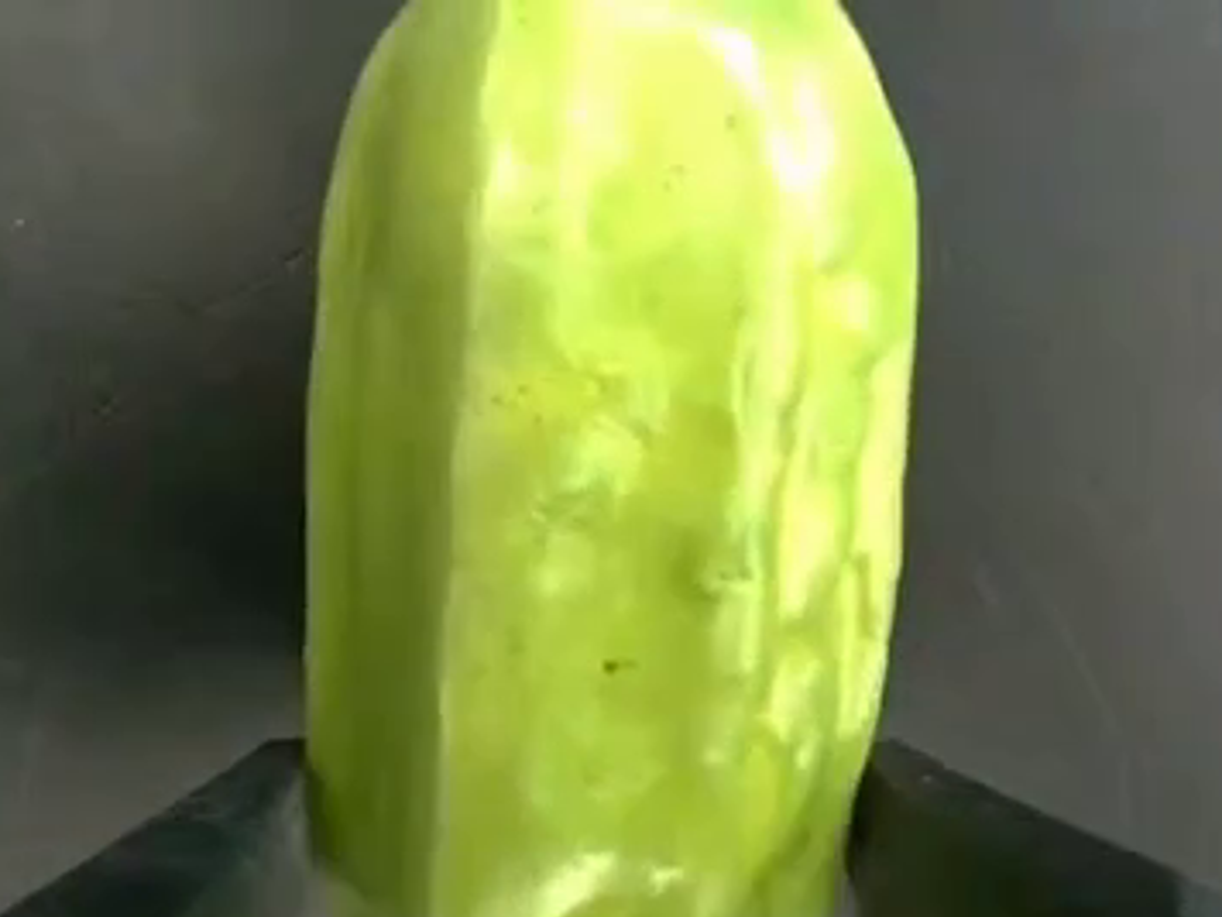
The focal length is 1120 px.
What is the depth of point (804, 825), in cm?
10.0
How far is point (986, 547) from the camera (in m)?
0.139
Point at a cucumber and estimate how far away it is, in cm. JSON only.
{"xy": [605, 589], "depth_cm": 8.9}
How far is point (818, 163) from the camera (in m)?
0.086
